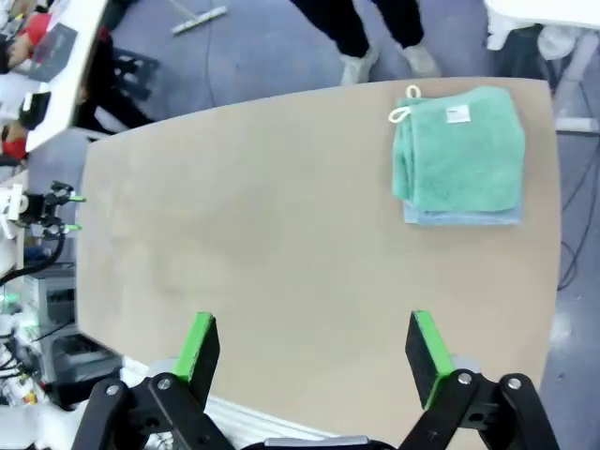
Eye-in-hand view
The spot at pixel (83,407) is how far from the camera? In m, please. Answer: approx. 0.707 m
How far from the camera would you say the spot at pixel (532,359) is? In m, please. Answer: approx. 0.387 m
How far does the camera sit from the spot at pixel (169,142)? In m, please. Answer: approx. 0.730 m
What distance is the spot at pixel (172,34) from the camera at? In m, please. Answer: approx. 2.137 m
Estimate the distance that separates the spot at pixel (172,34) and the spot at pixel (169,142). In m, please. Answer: approx. 2.024 m
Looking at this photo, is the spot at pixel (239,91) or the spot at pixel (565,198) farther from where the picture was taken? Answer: the spot at pixel (239,91)
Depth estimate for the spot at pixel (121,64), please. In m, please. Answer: approx. 2.100 m
